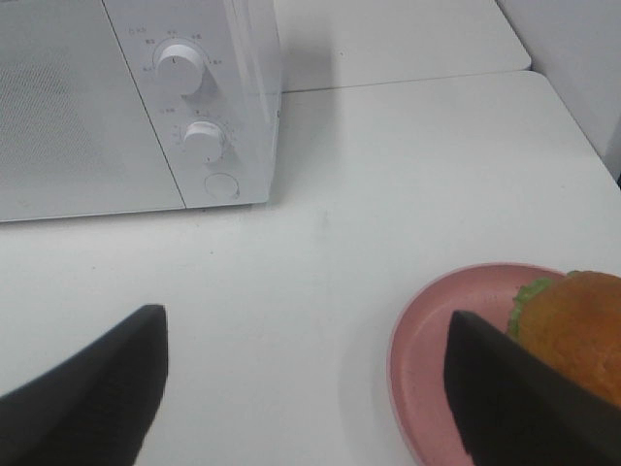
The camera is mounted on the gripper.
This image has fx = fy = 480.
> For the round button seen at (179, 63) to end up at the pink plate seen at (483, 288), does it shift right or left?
Right
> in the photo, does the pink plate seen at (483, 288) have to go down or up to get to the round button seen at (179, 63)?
Up
